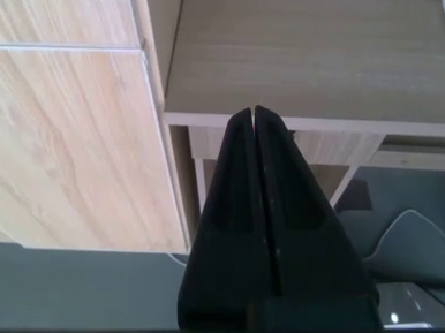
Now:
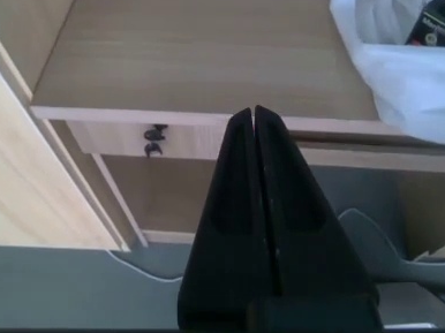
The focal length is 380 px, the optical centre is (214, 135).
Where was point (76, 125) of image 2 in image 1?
[197, 130]
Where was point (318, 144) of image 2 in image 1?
[440, 149]
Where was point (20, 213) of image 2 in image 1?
[101, 218]
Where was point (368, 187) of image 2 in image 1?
[424, 188]
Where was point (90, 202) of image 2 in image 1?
[178, 206]
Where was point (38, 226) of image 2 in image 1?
[113, 230]
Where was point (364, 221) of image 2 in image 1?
[423, 223]
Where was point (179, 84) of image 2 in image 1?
[310, 90]
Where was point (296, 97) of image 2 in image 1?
[431, 103]
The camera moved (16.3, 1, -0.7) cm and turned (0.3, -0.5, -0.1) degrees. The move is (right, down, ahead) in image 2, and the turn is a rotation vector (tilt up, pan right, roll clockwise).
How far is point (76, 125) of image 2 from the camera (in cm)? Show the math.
In image 1: (197, 130)
Lens distortion: small
Without the rotation = (197, 130) rotated by (-0.3, 0.5, 0.1) degrees = (200, 132)
Shift in x = 200 − 76 = 124 px
Pixels from centre = 200 − 214 = -14 px
Depth = (focal length × move right − pixels from centre × move ahead) ÷ shift = (380 × 16.3 − (-14) × (-0.7)) ÷ 124 = (6194 − 9.8) ÷ 124 = 6184.2 ÷ 124 = 49.9 cm
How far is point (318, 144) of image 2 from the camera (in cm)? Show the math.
In image 1: (440, 149)
Lens distortion: small
Without the rotation = (440, 149) rotated by (-0.3, 0.5, 0.1) degrees = (445, 151)
Shift in x = 445 − 318 = 127 px
Pixels from centre = 445 − 214 = 231 px
Depth = (focal length × move right − pixels from centre × move ahead) ÷ shift = (380 × 16.3 − 231 × (-0.7)) ÷ 127 = (6194 − (-161.7)) ÷ 127 = 6355.7 ÷ 127 = 50.0 cm
